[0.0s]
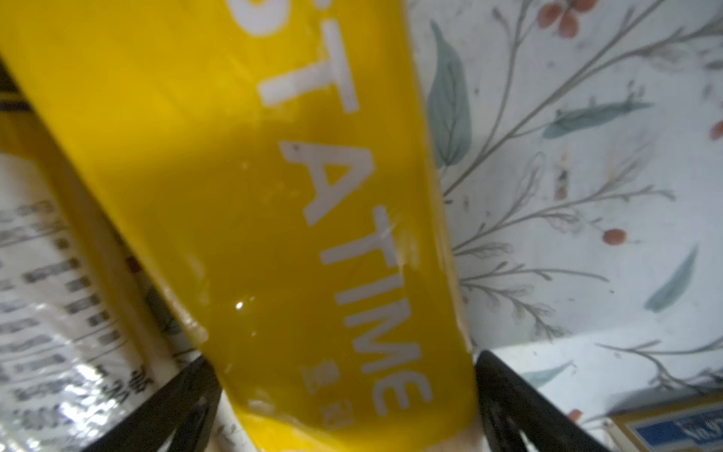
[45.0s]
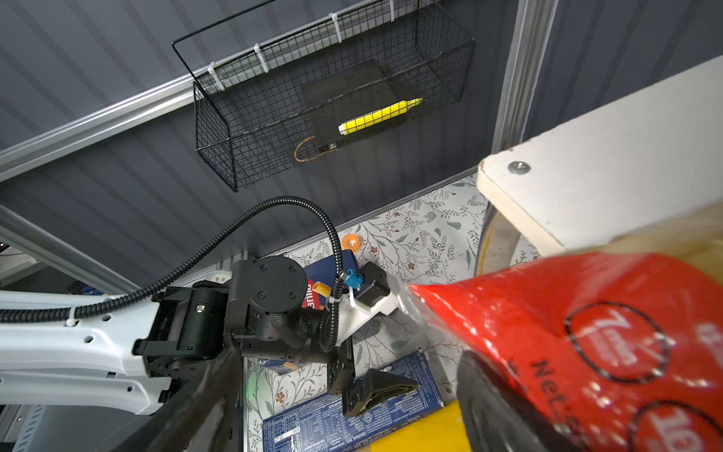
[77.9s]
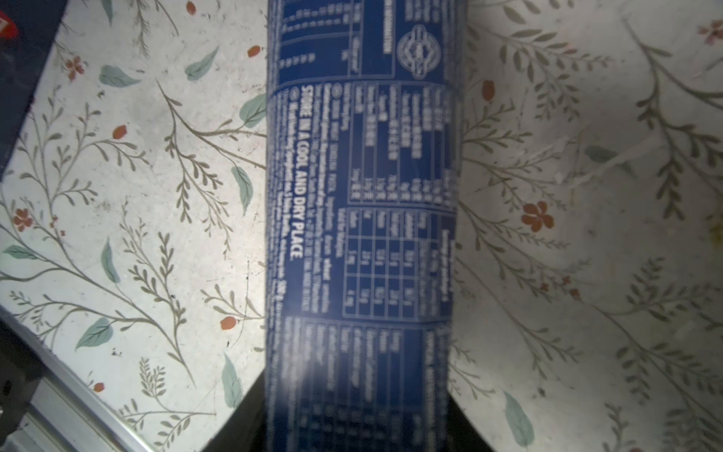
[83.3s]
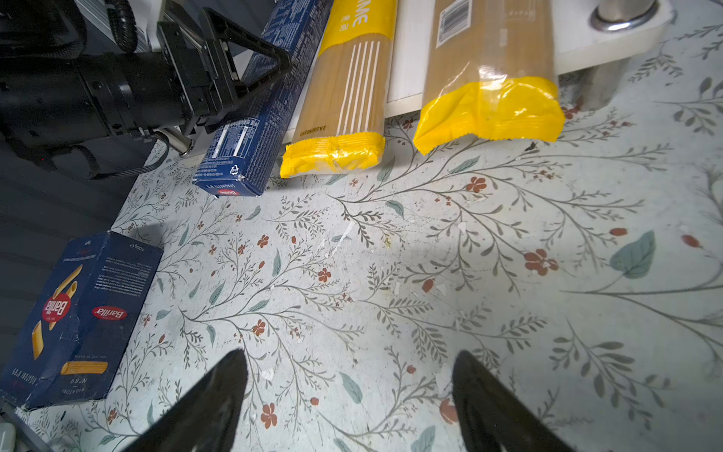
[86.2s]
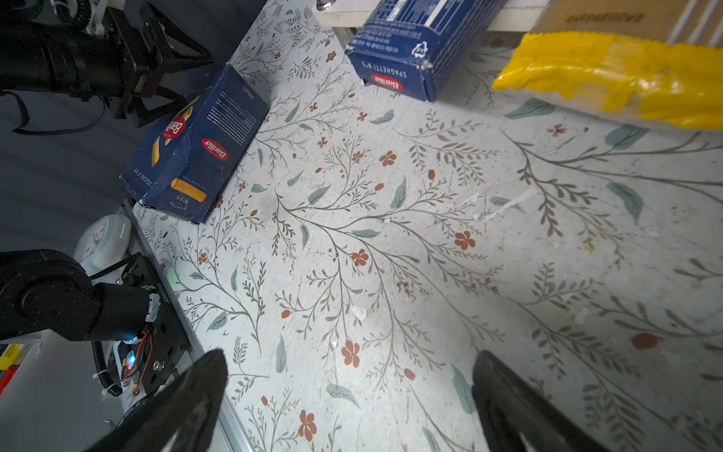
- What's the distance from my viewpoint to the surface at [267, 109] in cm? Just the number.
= 37.5
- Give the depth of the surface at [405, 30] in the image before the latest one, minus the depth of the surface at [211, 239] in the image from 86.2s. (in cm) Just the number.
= -8.0
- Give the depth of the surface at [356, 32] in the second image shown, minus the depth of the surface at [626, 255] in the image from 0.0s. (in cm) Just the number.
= 30.8
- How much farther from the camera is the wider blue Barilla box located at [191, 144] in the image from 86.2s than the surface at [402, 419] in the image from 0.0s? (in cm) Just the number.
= 22.8
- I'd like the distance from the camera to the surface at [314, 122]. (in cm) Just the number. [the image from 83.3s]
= 21.6
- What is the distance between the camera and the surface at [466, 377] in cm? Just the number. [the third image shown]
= 13.3
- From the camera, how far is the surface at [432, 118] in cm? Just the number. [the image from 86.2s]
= 24.8
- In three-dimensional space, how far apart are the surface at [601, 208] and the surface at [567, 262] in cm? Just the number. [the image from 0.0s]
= 1.9
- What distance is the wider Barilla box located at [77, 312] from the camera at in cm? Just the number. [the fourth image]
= 29.4
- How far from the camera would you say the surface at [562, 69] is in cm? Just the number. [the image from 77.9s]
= 12.5
